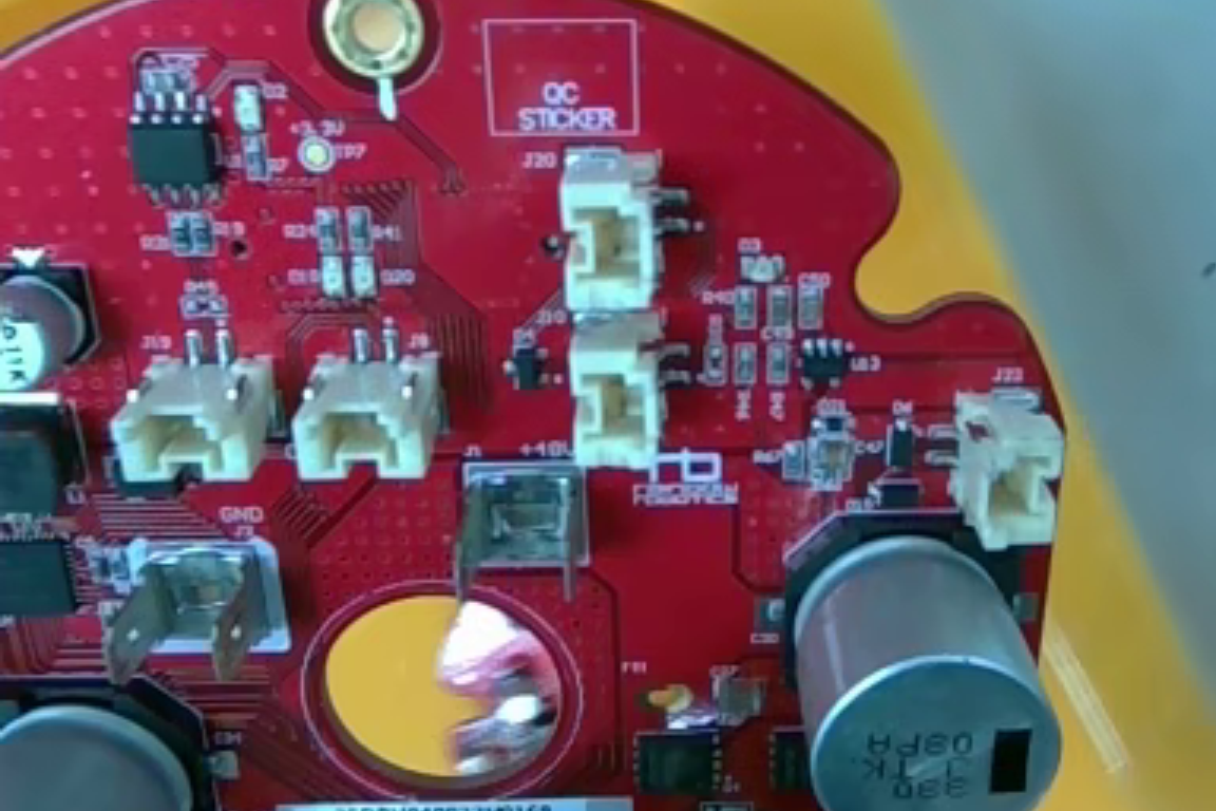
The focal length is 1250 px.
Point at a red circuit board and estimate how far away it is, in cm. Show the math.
Pixel: (460, 232)
Opposite edges: (68, 495), (948, 495)
Span in pixels = 948 − 68 = 880 px
Physical span ≈ 6.7 cm
Depth = focal length × physical span ÷ span in pixels = 1250 × 6.7 ÷ 880 = 9.5 cm
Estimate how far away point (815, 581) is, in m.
0.098
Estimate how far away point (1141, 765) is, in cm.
16.1
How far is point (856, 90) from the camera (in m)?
0.132
